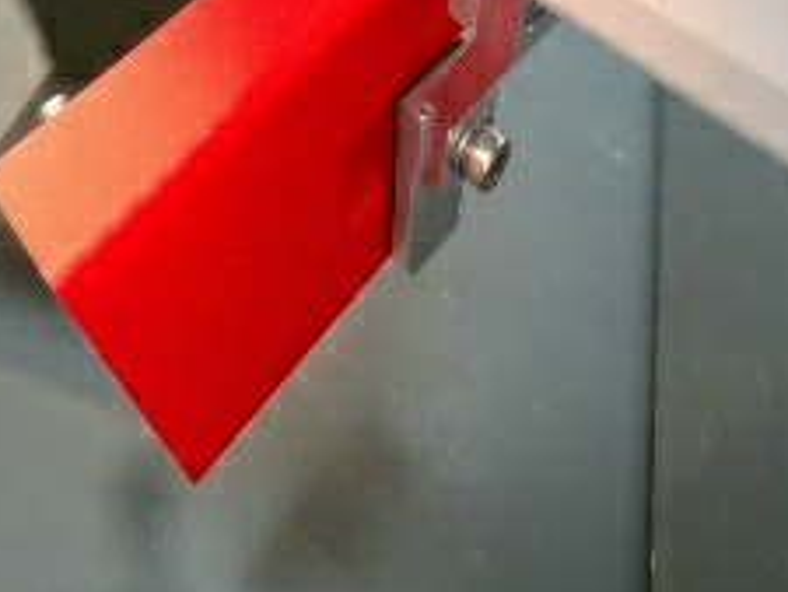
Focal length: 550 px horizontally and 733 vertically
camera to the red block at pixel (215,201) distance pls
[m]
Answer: ~0.095 m
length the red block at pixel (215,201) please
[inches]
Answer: ~3.5 in
